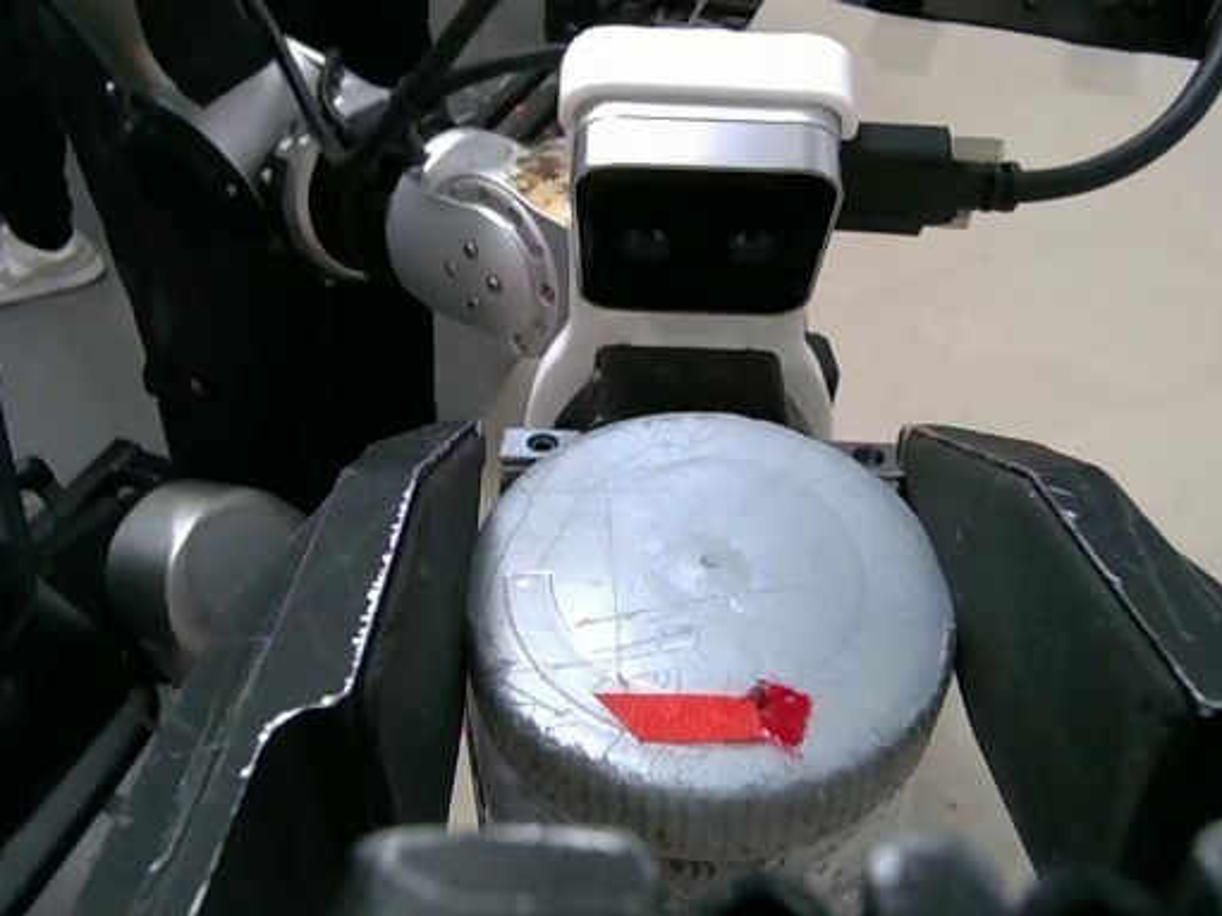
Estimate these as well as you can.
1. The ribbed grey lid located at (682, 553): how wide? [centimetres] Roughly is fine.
4
